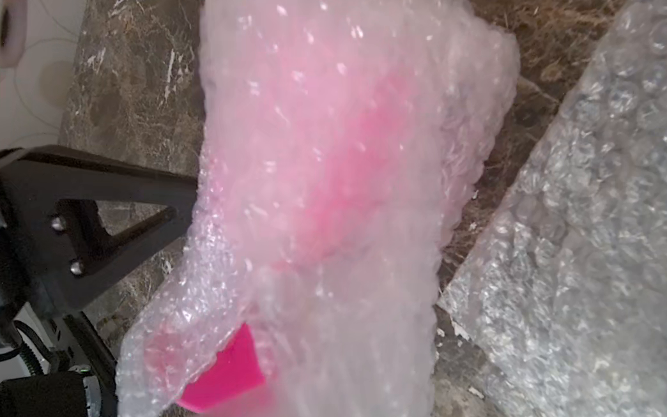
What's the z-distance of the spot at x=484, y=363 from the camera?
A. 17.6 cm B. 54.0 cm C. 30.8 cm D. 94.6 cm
A.
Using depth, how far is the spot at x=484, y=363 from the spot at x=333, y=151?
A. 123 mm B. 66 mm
A.
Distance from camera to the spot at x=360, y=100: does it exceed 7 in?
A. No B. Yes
A.
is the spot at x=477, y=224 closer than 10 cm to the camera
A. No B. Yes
A.
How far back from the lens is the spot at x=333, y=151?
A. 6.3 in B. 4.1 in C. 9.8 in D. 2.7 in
B.
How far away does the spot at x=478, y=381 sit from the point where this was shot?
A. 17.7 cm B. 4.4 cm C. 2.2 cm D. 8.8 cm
A.
